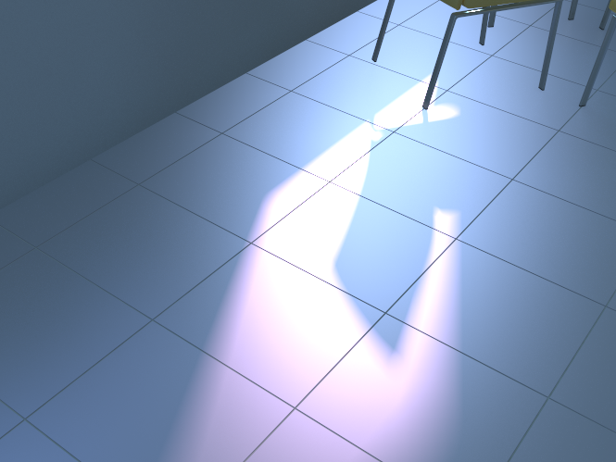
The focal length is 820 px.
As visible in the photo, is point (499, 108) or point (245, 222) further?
point (499, 108)

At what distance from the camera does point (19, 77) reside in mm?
1950

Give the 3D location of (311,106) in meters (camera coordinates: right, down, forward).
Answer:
(0.01, -0.40, 2.61)

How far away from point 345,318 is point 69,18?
3.28 feet

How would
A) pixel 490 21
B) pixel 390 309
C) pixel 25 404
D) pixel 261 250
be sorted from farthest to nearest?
pixel 490 21, pixel 261 250, pixel 390 309, pixel 25 404

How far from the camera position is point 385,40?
3035mm

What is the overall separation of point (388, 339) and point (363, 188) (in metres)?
0.57

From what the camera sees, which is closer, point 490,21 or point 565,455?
point 565,455

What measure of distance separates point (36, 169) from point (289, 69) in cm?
101

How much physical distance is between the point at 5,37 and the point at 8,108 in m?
0.18

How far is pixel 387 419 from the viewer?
1.64m

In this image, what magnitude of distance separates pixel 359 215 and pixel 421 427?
2.26ft

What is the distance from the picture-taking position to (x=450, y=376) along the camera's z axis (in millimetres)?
1747

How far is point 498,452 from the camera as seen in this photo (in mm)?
1604

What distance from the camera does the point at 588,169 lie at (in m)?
2.42

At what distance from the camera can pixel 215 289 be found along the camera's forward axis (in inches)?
74.8

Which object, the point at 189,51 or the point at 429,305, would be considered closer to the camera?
the point at 429,305

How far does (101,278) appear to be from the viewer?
1901mm

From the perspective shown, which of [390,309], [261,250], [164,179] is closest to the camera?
[390,309]

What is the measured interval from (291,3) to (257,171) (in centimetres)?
81

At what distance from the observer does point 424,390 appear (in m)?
1.71

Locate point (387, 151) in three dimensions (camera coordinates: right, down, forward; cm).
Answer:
(23, -23, 243)

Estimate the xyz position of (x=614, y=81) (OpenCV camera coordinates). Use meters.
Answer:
(1.06, -0.52, 2.89)
